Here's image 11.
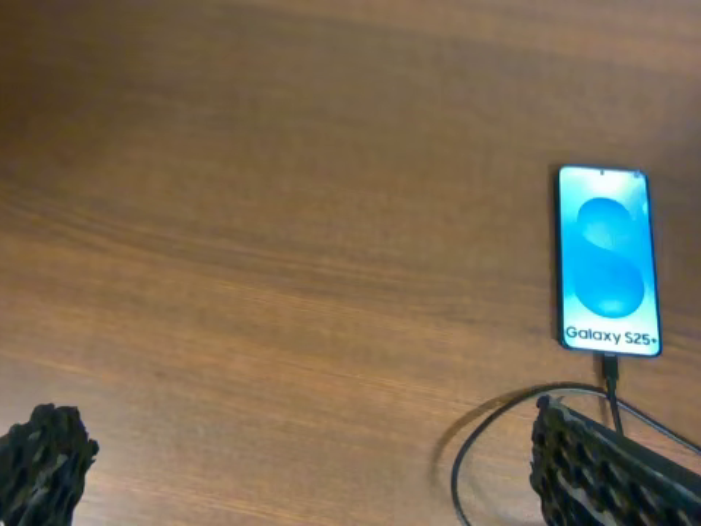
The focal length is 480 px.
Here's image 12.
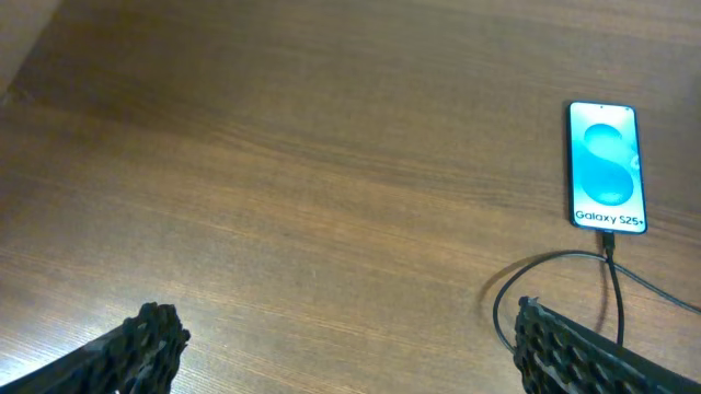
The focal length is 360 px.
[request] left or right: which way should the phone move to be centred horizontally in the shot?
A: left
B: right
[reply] A
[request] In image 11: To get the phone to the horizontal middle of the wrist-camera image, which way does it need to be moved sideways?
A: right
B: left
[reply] B
